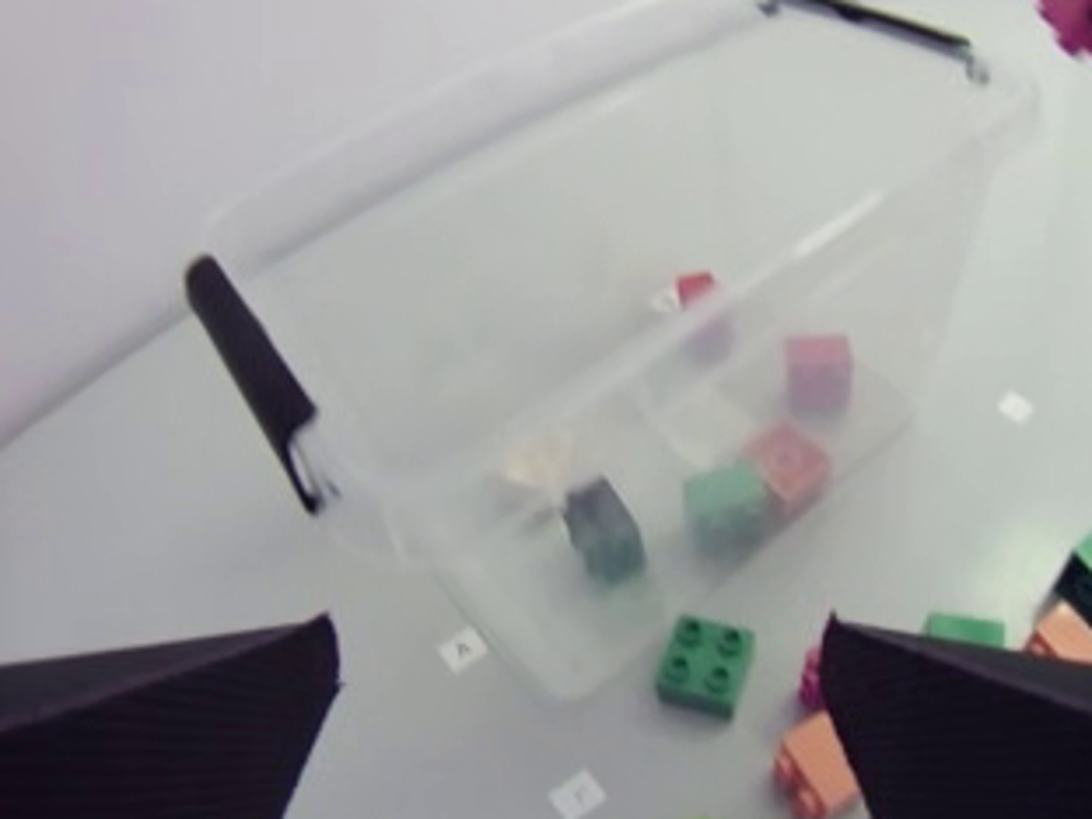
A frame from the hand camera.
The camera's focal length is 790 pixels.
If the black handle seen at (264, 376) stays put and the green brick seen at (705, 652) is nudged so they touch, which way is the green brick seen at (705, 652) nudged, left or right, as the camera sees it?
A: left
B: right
A
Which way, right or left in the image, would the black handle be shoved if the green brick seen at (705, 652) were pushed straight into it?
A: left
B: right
A
